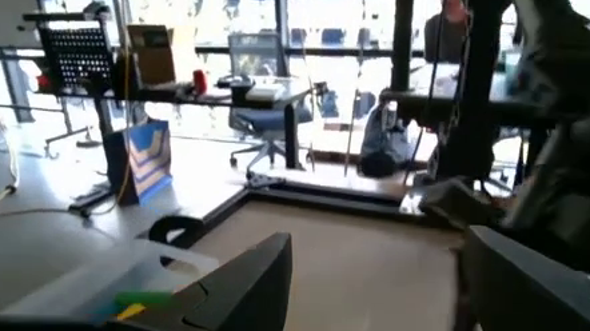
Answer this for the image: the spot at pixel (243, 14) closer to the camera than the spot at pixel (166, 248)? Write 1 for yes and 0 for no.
0
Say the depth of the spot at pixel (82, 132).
4.05 m
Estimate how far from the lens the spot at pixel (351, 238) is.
0.66 m
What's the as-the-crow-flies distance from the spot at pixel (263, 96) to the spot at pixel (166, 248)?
1.66 m
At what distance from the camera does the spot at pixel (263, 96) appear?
2.10 m
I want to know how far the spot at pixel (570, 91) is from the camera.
0.31 m
